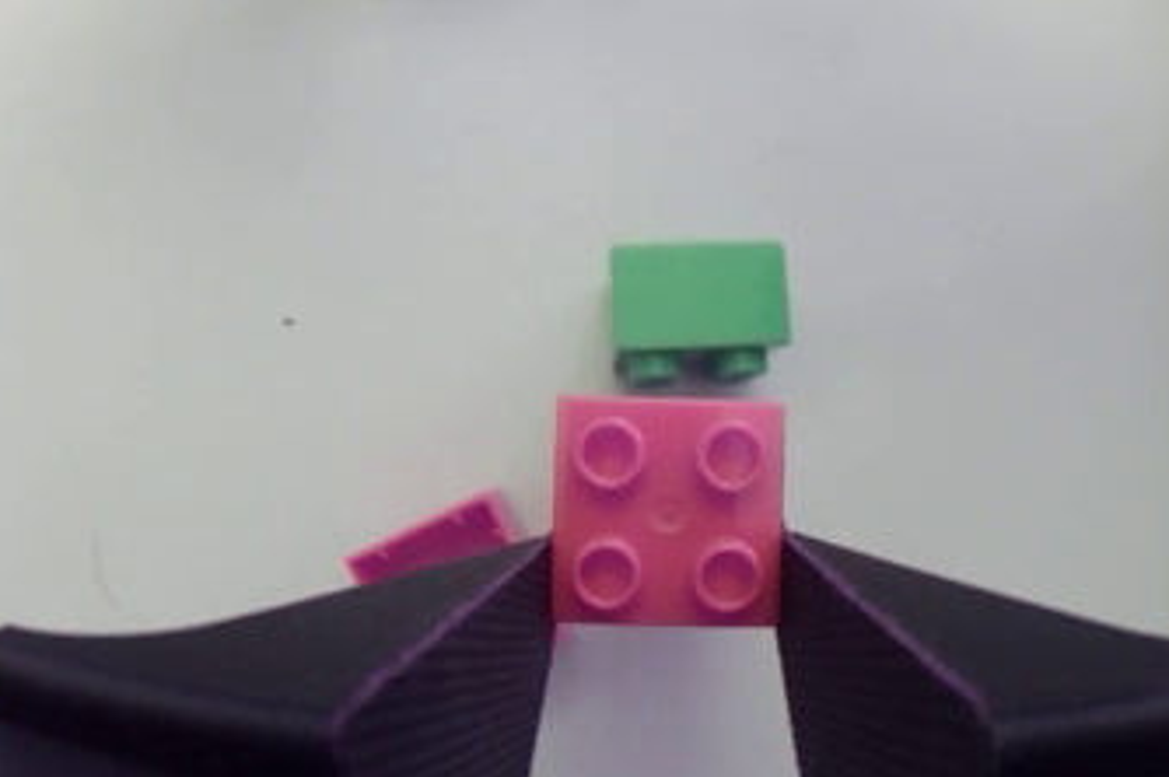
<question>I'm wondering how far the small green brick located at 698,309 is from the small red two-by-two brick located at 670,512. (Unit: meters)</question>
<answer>~0.044 m</answer>
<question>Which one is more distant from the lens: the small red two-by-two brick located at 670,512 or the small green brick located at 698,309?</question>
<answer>The small green brick is deeper.</answer>
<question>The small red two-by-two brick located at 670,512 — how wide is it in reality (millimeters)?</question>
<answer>Around 31 mm across.</answer>
